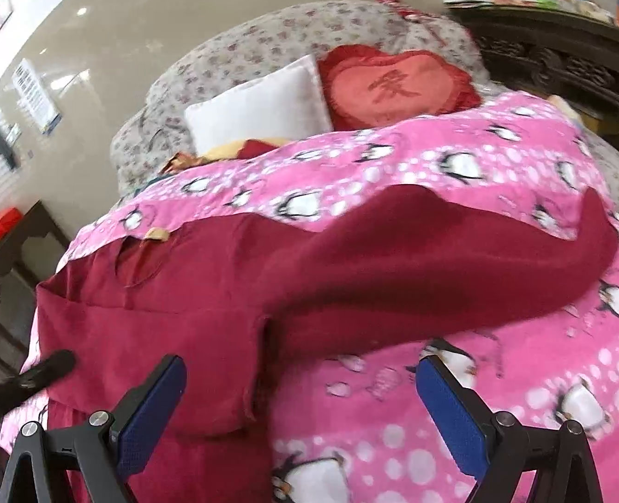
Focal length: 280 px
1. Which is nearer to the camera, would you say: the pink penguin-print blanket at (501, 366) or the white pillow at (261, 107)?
The pink penguin-print blanket.
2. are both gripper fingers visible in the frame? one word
Yes
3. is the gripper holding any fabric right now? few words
No, it's empty.
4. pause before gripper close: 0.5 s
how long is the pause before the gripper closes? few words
0.5 s
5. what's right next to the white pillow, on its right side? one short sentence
A red cushion is right next to the white pillow.
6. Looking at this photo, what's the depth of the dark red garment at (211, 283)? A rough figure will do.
237 mm.
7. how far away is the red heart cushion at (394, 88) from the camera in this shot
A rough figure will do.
612 mm.
